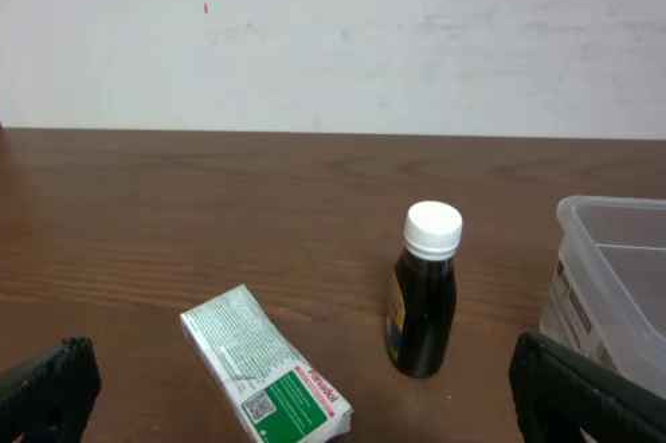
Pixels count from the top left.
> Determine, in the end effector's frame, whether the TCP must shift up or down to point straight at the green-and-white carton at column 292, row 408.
Down.
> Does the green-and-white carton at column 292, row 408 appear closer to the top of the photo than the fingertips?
No.
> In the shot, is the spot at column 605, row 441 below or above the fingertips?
Below.
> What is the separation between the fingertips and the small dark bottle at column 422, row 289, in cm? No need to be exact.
16 cm.
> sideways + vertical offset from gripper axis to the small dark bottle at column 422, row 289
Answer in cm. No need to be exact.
Right 7 cm and down 8 cm.
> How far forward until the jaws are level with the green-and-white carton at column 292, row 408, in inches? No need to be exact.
3 in.
